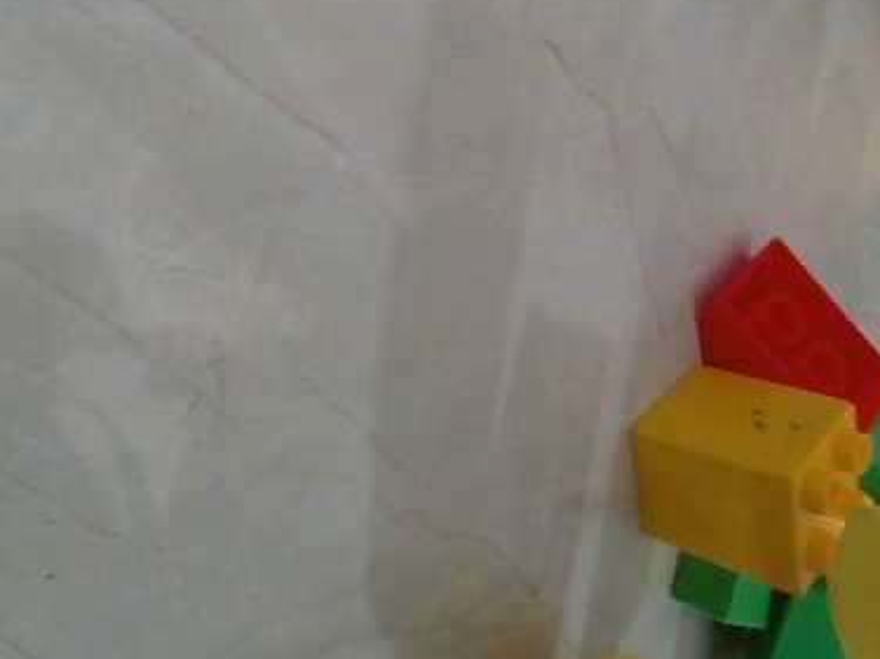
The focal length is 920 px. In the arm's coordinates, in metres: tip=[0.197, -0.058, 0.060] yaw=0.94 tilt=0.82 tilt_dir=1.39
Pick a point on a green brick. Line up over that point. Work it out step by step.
Green brick: at (738, 601)
Spot straight below the gripper: (131, 438)
Gap right in the picture ≈ 0.156 m
Gap up in the picture ≈ -0.081 m
Picture right, in the arm's axes = (cos(yaw), sin(yaw)) = (cos(0.94), sin(0.94)) = (0.590, 0.808)
Picture up, in the arm's axes = (-sin(yaw), cos(yaw)) = (-0.808, 0.590)
Move = gap right · picture right + gap up · picture up = 0.156 · (0.590, 0.808) + (-0.081) · (-0.808, 0.590) = (0.157, 0.078) m
New position = tip + move = (0.197, -0.058) + (0.157, 0.078) = (0.354, 0.020) m
Distance to move = √(0.157² + 0.078²) = 0.175 m
Lined up before the move (within 0.02 m)? 0.175 ≥ 0.02, so no
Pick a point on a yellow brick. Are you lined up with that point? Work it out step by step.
Yellow brick: at (747, 465)
Spot straight below the gripper: (131, 438)
Gap right in the picture ≈ 0.126 m
Gap up in the picture ≈ -0.032 m
Picture right, in the arm's axes = (cos(yaw), sin(yaw)) = (cos(0.94), sin(0.94)) = (0.590, 0.808)
Picture up, in the arm's axes = (-sin(yaw), cos(yaw)) = (-0.808, 0.590)
Move = gap right · picture right + gap up · picture up = 0.126 · (0.590, 0.808) + (-0.032) · (-0.808, 0.590) = (0.100, 0.083) m
New position = tip + move = (0.197, -0.058) + (0.100, 0.083) = (0.297, 0.025) m
Distance to move = √(0.100² + 0.083²) = 0.130 m
Lined up (within 0.02 m)? 0.130 ≥ 0.02, so no
